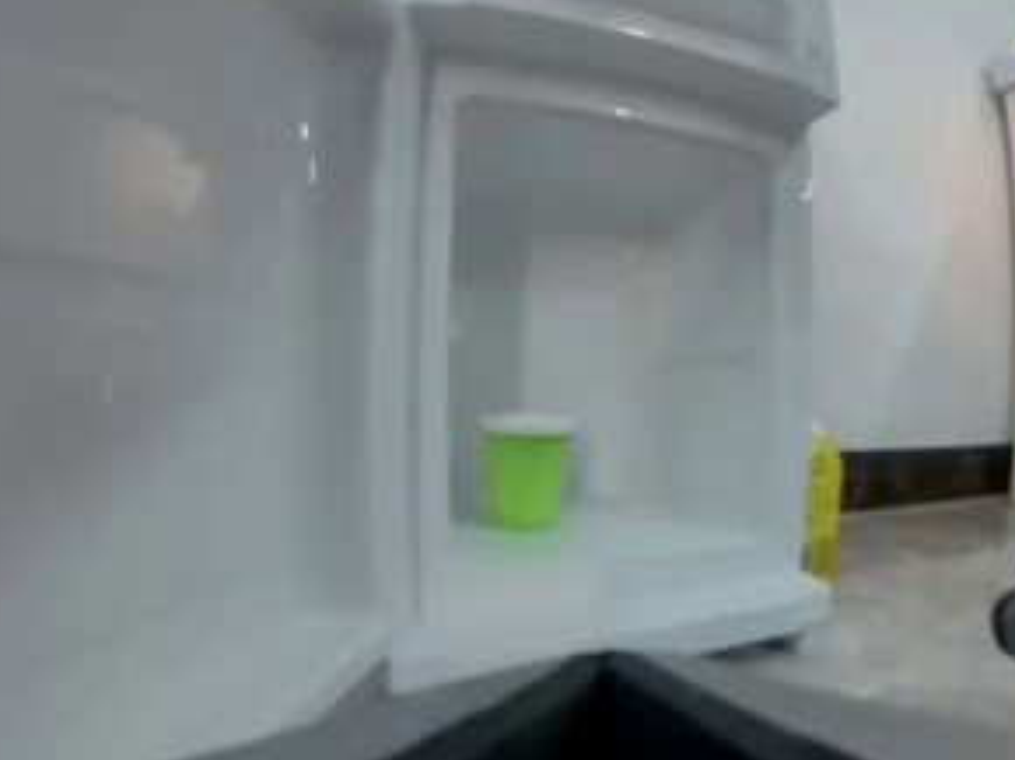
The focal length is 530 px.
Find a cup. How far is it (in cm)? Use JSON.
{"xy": [526, 474], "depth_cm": 36.6}
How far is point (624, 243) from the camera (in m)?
0.493
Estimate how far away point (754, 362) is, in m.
0.377
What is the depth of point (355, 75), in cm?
22.9
